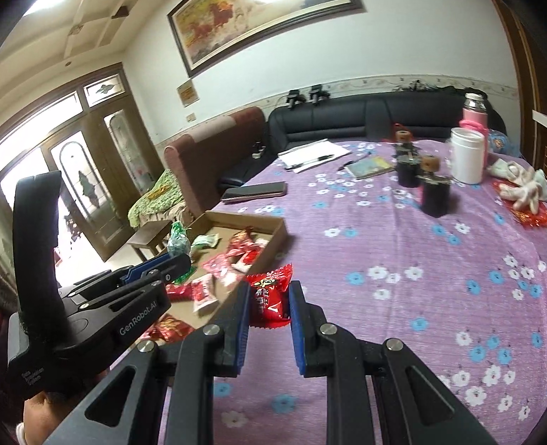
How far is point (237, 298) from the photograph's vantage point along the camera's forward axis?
0.328 ft

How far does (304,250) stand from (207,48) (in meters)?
2.367

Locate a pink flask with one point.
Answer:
[474, 112]

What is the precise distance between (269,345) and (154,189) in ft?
9.002

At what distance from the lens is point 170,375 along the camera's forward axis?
2.39 inches

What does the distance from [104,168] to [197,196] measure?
2.151m

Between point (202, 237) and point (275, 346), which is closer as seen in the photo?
point (275, 346)

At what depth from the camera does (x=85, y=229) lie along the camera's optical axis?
2.151 meters

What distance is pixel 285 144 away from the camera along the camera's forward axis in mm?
1647

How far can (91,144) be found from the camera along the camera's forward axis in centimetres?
209.5

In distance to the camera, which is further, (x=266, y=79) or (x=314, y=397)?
(x=266, y=79)

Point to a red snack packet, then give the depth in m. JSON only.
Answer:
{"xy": [271, 299], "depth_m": 0.109}

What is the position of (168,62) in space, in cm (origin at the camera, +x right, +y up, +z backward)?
(-128.8, 200.4, -193.3)

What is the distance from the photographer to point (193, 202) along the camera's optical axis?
1.487 m

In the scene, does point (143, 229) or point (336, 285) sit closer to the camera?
point (336, 285)

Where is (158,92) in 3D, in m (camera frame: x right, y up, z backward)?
(-1.581, 1.817, -2.315)

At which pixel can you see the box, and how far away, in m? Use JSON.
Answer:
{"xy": [235, 218], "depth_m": 0.420}

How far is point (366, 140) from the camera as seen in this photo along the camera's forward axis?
1.282m

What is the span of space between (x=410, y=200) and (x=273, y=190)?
0.309m

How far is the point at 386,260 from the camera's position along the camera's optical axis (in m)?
0.265
